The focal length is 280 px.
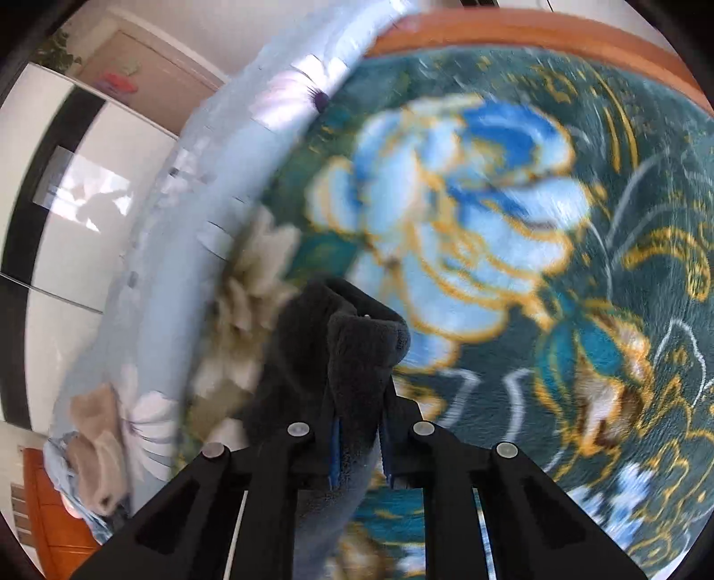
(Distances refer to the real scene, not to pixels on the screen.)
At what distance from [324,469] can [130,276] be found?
0.43m

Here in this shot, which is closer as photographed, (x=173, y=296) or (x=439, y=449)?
(x=439, y=449)

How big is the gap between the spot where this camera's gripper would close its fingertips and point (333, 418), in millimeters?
43

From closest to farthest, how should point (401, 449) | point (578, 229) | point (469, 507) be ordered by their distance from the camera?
point (469, 507) < point (401, 449) < point (578, 229)

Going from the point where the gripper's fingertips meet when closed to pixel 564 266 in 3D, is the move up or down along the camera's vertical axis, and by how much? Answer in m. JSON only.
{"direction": "up", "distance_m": 0.057}

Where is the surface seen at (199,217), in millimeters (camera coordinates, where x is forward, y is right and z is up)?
(198, -134, 76)

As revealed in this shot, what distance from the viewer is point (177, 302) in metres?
0.21

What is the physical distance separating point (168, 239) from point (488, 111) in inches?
11.49

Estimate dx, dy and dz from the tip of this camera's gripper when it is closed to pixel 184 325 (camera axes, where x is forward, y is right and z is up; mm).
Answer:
(90, -160, 18)

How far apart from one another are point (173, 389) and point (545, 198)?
0.34 m

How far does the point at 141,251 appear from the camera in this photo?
29.6 cm

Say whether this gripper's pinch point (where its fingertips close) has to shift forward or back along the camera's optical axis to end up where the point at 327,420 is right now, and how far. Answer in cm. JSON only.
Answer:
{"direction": "back", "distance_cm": 4.3}

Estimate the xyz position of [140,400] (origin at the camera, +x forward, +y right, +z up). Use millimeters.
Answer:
(200, -217, -96)

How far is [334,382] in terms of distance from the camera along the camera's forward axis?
9.6cm

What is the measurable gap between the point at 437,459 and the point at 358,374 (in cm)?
4.2

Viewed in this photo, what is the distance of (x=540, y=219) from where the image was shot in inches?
4.82

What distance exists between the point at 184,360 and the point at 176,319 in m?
0.04

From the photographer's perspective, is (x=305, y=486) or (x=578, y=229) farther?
(x=578, y=229)

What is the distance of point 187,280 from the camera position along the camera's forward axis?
0.682 ft

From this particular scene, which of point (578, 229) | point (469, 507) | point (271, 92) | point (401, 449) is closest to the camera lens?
point (469, 507)

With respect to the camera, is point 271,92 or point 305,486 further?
point 271,92

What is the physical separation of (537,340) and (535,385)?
0.073 ft

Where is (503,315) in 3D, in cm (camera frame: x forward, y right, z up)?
(12.5, 7.6, -0.5)

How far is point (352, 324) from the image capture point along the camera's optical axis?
9.6cm

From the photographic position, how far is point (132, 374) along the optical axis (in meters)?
0.21

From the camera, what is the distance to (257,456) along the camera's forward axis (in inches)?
2.72

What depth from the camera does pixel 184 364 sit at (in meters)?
0.23
